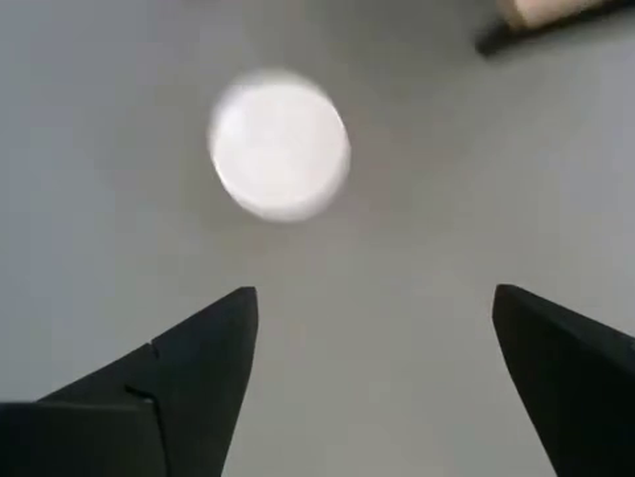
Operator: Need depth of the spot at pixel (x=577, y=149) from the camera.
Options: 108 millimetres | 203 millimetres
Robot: 203 millimetres
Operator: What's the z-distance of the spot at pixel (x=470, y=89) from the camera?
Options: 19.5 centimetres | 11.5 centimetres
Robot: 19.5 centimetres
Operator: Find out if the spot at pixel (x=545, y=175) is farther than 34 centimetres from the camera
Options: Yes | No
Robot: No
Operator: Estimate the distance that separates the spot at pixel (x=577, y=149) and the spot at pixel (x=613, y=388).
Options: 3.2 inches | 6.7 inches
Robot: 6.7 inches
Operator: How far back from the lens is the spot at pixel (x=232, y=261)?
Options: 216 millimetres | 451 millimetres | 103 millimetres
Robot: 216 millimetres
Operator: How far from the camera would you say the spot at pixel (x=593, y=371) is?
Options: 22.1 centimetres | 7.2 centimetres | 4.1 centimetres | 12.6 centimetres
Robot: 7.2 centimetres
